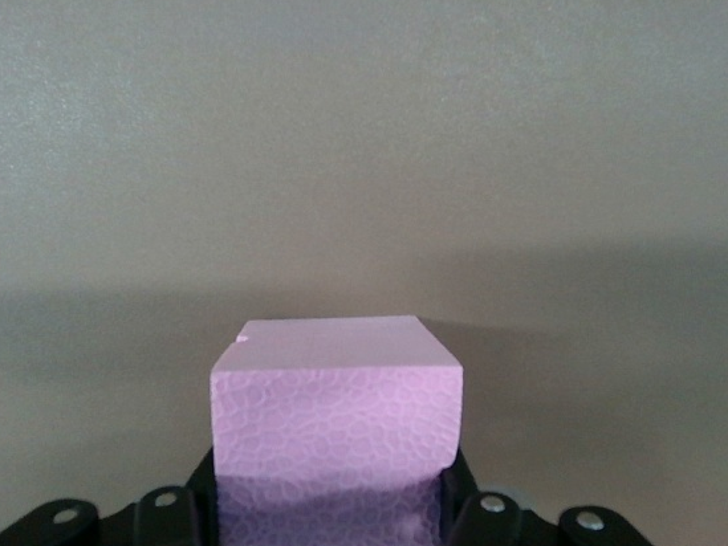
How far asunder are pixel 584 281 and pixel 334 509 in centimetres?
11.4

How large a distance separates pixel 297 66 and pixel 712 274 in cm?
16.2

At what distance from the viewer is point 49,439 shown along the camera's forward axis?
18.1cm

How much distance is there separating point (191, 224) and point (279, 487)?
0.09 meters

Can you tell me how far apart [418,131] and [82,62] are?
10.9 cm

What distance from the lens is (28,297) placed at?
0.17 m

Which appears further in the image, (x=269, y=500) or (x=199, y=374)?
(x=199, y=374)

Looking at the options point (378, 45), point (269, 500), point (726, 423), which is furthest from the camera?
point (726, 423)

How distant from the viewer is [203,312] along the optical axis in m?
0.18

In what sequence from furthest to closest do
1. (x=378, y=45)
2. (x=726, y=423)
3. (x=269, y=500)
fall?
(x=726, y=423)
(x=378, y=45)
(x=269, y=500)

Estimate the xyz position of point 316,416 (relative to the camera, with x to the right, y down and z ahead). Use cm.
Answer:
(-1.2, 3.5, 12.7)

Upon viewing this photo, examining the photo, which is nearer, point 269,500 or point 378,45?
point 269,500

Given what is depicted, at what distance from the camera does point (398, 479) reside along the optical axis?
5.14 inches

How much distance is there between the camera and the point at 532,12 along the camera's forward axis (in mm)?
166

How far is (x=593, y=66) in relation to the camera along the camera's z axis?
169mm

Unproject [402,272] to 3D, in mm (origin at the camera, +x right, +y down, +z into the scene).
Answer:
(13, 0, 177)

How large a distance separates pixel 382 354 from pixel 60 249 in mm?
115

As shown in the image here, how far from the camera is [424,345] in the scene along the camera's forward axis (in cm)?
14.7

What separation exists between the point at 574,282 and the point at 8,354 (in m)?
0.20

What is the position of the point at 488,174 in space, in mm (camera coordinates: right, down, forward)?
(42, -33, 173)

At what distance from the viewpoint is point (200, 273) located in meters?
0.17

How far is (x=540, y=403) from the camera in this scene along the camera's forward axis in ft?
0.61
